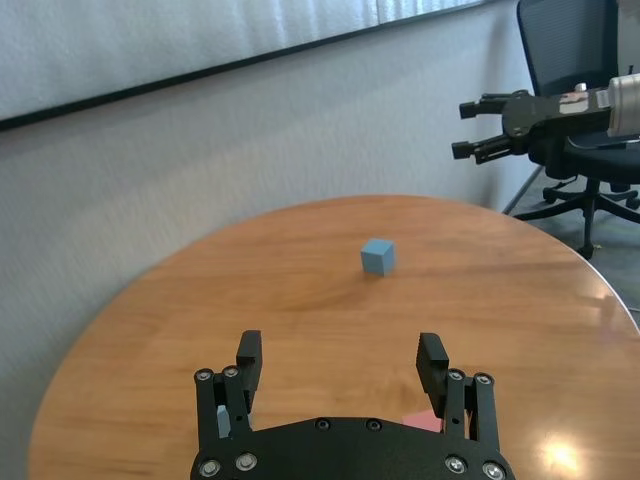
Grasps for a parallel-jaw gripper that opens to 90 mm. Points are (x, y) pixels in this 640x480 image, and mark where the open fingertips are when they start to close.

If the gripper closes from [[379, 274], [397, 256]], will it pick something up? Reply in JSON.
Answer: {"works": true}

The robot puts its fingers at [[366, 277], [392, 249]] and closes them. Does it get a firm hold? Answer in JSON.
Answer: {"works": true}

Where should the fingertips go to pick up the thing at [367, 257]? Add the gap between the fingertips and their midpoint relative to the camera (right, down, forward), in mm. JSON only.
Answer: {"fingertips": [[356, 257], [403, 268]], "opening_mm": 66, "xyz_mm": [78, 23, 482]}

